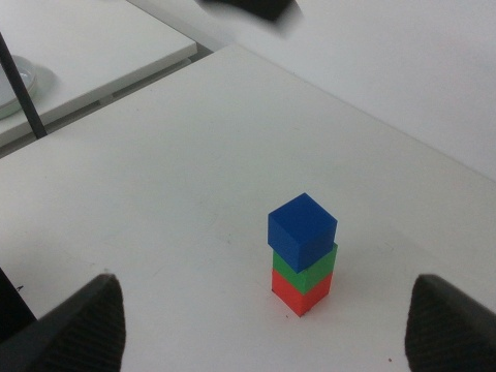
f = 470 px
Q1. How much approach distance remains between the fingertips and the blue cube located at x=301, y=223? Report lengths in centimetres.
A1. 31.8

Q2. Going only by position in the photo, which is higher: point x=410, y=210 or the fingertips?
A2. point x=410, y=210

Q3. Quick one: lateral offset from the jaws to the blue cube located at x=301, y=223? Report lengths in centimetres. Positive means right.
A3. +5.1

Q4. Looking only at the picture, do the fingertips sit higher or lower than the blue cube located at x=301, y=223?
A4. lower

